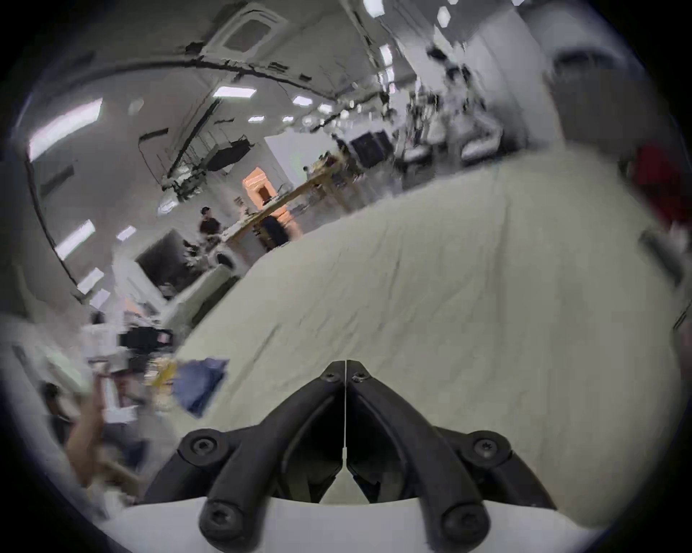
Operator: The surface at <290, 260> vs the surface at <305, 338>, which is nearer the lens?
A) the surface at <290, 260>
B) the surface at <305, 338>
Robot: B
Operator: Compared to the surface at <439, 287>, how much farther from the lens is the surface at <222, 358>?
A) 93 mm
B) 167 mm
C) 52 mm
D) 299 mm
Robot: A
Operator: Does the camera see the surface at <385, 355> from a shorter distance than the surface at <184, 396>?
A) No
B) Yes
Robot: B
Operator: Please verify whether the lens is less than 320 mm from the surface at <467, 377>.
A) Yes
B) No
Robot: A
